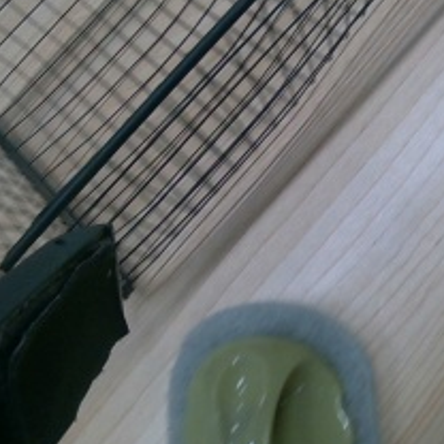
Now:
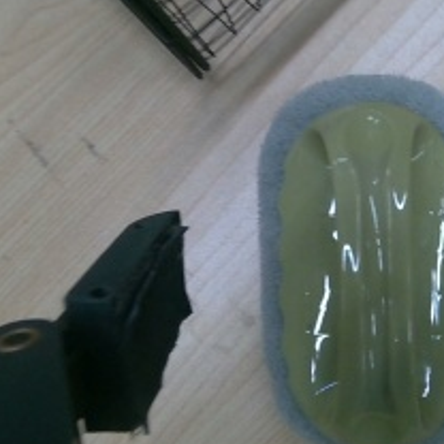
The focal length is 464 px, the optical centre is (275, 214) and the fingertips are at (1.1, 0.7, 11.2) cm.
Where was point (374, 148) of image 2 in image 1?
[242, 397]
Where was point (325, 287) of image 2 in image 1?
out of view
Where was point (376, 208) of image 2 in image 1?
out of view
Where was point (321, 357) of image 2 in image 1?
out of view
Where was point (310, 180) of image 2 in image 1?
[202, 416]
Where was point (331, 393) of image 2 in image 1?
out of view
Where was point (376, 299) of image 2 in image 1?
out of view
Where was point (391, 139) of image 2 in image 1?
[261, 387]
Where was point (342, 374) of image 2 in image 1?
out of view
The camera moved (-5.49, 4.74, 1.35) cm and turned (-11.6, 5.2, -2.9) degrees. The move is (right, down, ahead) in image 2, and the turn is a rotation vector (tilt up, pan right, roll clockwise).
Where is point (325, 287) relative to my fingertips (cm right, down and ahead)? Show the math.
Same point in image 1: out of view, so can't triangulate
Estimated depth ≈ 15.1 cm
Right of the camera = (x - centre x) × depth / focal length = (325 - 275) × 15.1 / 464 = 1.6 cm
Down from the camera = (y - centre y) × depth / focal length = (287 - 214) × 15.1 / 464 = 2.4 cm
From the fingertips = (right, down, depth) - fingertips = (1.6, 2.4, 15.1) - (1.1, 0.7, 11.2) = (0.5, 1.7, 3.9) cm
Is that point where the fingertips would close? no
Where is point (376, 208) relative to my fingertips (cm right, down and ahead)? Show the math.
Same point in image 1: out of view, so can't triangulate
Estimated depth ≈ 14.8 cm
Right of the camera = (x - centre x) × depth / focal length = (376 - 275) × 14.8 / 464 = 3.2 cm
Down from the camera = (y - centre y) × depth / focal length = (208 - 214) × 14.8 / 464 = -0.2 cm
From the fingertips = (right, down, depth) - fingertips = (3.2, -0.2, 14.8) - (1.1, 0.7, 11.2) = (2.1, -0.9, 3.6) cm
Is that point where the fingertips would close? no
